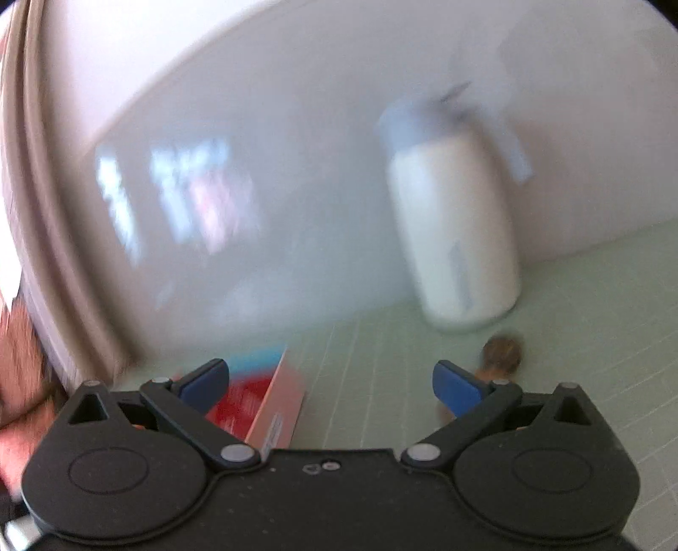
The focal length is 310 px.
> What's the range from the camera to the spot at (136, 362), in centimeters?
approximately 70.1 centimeters
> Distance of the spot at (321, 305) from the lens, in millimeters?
approximately 519 millimeters
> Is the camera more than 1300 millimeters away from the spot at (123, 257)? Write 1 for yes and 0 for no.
0
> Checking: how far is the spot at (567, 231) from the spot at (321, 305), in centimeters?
approximately 41.8 centimeters
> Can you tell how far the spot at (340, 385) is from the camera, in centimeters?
approximately 35.2 centimeters
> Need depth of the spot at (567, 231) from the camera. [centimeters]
approximately 37.7 centimeters
